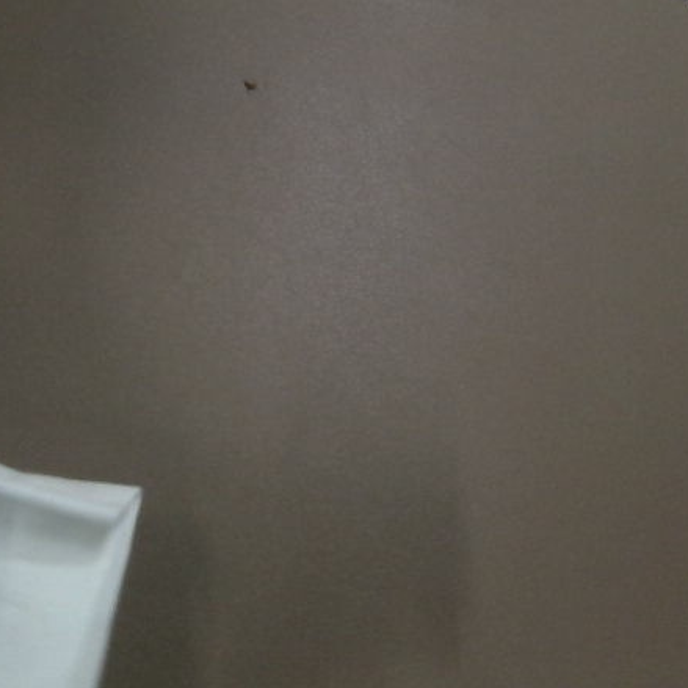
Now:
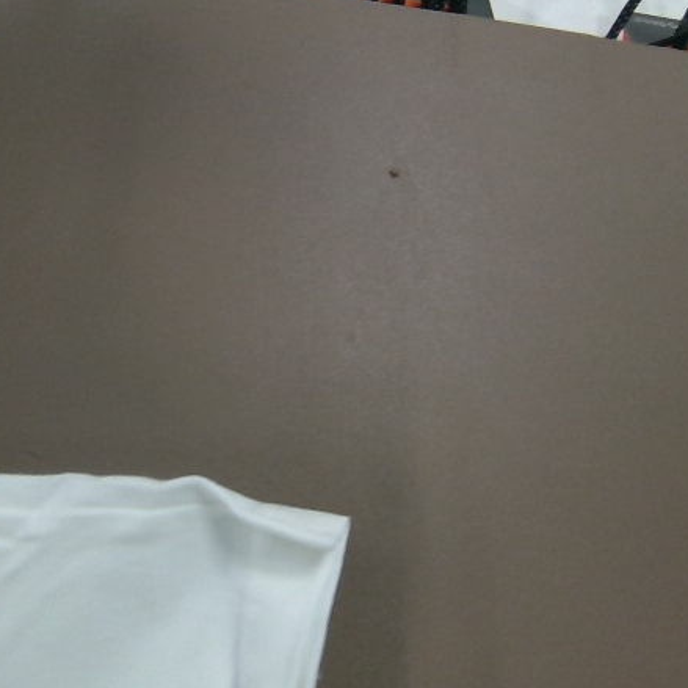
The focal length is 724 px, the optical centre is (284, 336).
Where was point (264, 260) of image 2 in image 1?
[75, 177]
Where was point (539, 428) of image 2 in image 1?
[403, 393]
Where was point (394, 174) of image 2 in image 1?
[249, 86]
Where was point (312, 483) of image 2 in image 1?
[113, 453]
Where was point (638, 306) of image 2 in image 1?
[528, 256]
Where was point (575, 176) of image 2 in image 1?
[465, 104]
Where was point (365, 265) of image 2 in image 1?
[205, 191]
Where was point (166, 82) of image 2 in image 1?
out of view
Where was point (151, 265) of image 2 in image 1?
out of view
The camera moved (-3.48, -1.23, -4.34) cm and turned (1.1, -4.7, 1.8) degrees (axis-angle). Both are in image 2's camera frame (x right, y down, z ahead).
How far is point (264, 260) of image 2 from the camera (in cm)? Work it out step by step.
Match in image 1: (75, 177)
Lens distortion: small
With the camera's turn undone = (75, 177) rotated by (-1.1, 4.7, -1.8) degrees = (134, 200)
Parallax in x = 134 - 264 = -130 px
Pixels from centre = 134 - 284 = -150 px
Depth = (focal length * move right - pixels from centre * move ahead) / parallax = (724 * (-3.48) - (-150) * (-4.34)) / (-130) = (-2519.52 - 651) / (-130) = -3170.52 / (-130) = 24.4 cm
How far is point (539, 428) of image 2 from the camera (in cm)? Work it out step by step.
Match in image 1: (403, 393)
Lens distortion: small
With the camera's turn undone = (403, 393) rotated by (-1.1, 4.7, -1.8) degrees = (467, 403)
Parallax in x = 467 - 539 = -72 px
Pixels from centre = 467 - 284 = 183 px
Depth = (focal length * move right - pixels from centre * move ahead) / parallax = (724 * (-3.48) - 183 * (-4.34)) / (-72) = (-2519.52 - (-794.22)) / (-72) = -1725.3 / (-72) = 24.0 cm
